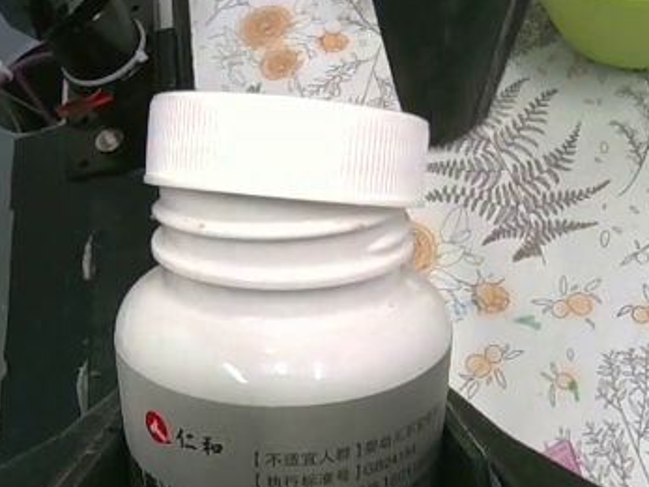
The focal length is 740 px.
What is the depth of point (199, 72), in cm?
51.6
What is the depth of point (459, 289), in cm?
39.4
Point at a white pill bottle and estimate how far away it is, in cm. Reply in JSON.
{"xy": [285, 338], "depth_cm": 9.2}
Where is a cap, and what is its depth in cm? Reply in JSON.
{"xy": [255, 145], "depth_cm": 8.7}
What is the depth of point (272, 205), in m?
0.090
